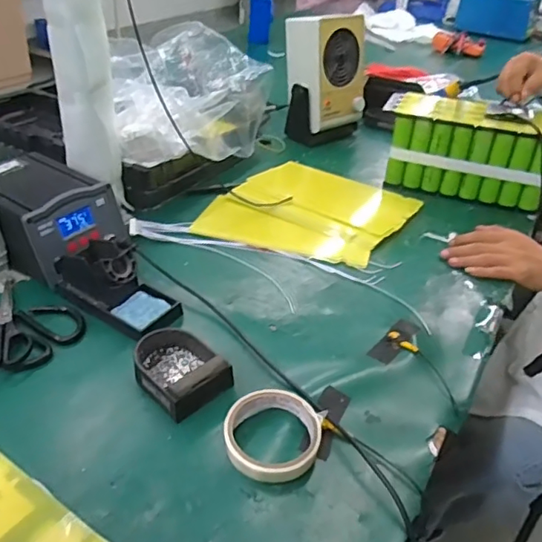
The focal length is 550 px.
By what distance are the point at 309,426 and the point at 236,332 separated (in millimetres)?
162

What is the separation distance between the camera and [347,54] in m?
1.118

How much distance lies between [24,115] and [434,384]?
0.987 metres

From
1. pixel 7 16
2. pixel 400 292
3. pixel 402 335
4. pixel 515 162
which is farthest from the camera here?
pixel 7 16

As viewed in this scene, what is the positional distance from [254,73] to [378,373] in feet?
1.574

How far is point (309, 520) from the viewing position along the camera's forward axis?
0.467 metres

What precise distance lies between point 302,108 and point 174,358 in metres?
0.704

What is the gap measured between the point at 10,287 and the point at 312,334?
0.384 meters

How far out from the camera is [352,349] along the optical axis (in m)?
0.633

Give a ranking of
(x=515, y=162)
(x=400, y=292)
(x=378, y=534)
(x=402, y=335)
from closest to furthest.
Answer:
1. (x=378, y=534)
2. (x=402, y=335)
3. (x=400, y=292)
4. (x=515, y=162)

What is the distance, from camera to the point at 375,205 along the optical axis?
0.955m

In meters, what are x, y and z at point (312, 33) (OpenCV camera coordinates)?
(0.081, -0.460, 1.059)

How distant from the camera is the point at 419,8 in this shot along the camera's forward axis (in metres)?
2.566

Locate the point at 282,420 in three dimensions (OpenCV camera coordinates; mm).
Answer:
(11, 149, 545)

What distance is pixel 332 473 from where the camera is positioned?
51.0 centimetres

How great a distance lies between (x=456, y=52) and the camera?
6.419ft

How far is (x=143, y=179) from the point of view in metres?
0.862

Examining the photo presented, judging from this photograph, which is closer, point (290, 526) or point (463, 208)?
point (290, 526)

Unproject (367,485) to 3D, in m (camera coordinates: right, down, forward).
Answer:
(0.089, 0.198, 0.502)

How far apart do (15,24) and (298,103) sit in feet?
3.012

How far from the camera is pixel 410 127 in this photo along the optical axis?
0.957 meters

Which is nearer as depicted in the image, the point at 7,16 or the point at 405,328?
the point at 405,328

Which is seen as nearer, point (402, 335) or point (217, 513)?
point (217, 513)
